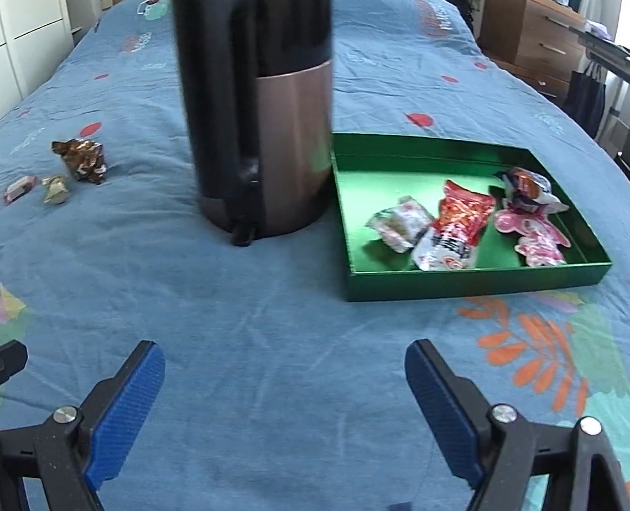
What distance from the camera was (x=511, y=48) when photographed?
49.88 inches

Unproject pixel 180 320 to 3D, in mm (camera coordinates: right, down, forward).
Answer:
(-102, 50, 244)

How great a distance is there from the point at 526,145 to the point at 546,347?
38.0 cm

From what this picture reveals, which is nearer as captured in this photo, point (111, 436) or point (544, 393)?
point (111, 436)

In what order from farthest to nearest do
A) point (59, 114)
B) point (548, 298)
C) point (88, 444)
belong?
point (59, 114)
point (548, 298)
point (88, 444)

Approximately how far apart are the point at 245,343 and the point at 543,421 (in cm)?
23.2

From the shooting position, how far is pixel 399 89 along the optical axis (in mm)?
588

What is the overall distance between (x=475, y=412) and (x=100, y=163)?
47.4cm

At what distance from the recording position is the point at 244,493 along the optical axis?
0.167 meters

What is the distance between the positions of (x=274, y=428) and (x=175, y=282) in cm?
14.6

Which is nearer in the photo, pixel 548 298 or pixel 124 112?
pixel 548 298

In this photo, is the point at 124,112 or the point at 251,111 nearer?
the point at 251,111

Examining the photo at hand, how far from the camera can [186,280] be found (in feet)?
0.886

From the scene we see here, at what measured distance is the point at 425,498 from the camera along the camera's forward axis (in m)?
0.164

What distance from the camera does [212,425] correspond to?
0.195m

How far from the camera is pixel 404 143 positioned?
0.401m

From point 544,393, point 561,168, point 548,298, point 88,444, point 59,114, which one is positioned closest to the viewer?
point 88,444

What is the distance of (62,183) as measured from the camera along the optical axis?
337 mm

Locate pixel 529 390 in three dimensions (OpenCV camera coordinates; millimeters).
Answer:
(162, 100, 202)

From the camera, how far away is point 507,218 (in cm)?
33.3

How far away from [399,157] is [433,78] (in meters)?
0.407

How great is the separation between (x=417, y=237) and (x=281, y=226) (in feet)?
0.413

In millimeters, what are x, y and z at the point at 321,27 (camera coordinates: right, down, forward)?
(9, -167, 210)
